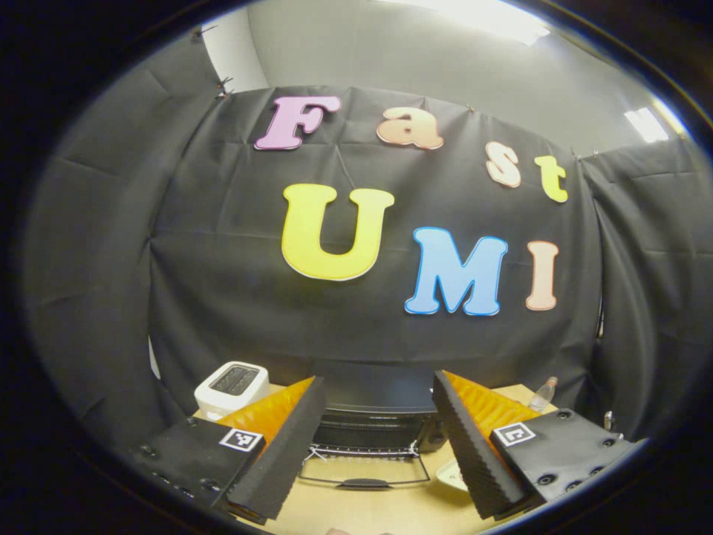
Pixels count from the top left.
Prompt: Estimate how far from the lens the glossy white toaster near (x=230, y=388) is. Report lengths in inches.
Response: 16.9 inches

Prompt: In this picture, how far from the camera is the surface at (x=563, y=313)? Report lengths in inches.
Response: 29.4 inches

Prompt: What distance is the oven near (x=376, y=416) from the camera at? Report lengths in inches.
Response: 15.1 inches

